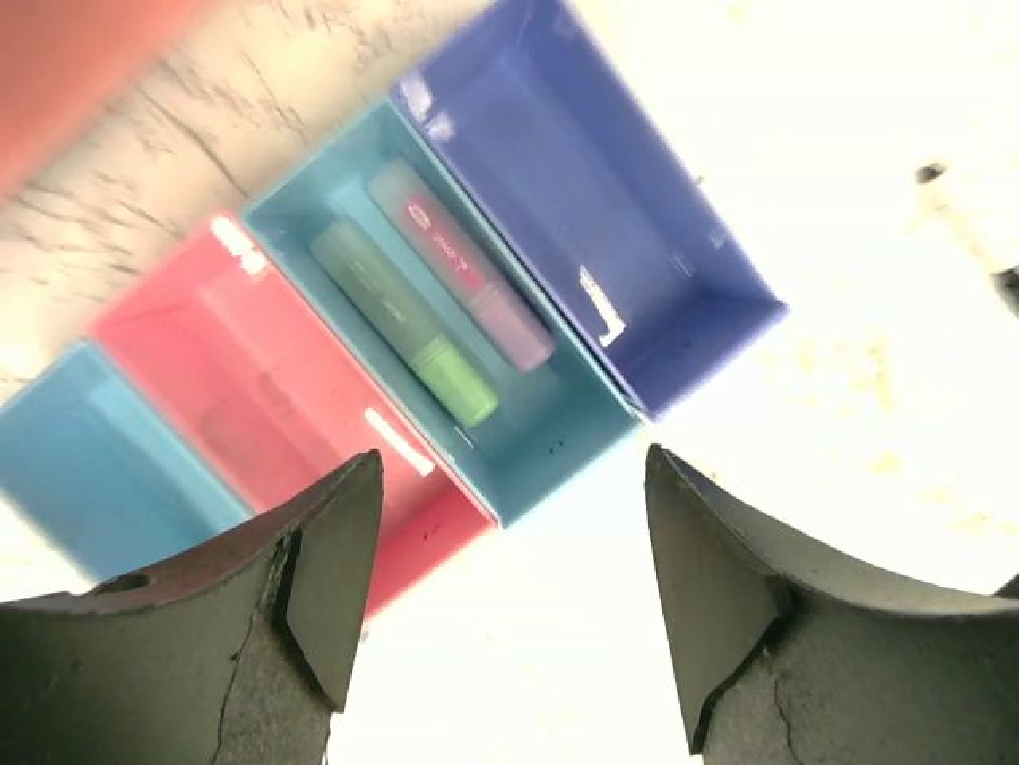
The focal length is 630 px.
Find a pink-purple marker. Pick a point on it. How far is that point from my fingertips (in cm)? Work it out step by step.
Where the fingertips would meet: at (511, 463), depth ~ 14.9 cm
Pink-purple marker: at (462, 263), depth ~ 29.7 cm
Ahead = object depth - fingertip depth = 29.7 - 14.9 = 14.8 cm
Right of the fingertips ~ -2.5 cm
Down from the fingertips ~ -7.6 cm
Total distance = sqrt(ahead**2 + right**2 + down**2) = sqrt(14.8**2 + (-2.5)**2 + (-7.6)**2) = 16.8 cm
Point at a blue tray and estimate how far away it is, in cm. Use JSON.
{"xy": [550, 439], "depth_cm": 31.4}
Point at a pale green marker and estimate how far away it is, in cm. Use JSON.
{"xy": [406, 321], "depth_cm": 30.1}
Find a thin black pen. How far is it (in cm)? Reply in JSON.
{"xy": [957, 201], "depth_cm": 33.4}
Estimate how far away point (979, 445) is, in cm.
36.2
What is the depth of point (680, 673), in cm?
11.5
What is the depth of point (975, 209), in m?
0.335
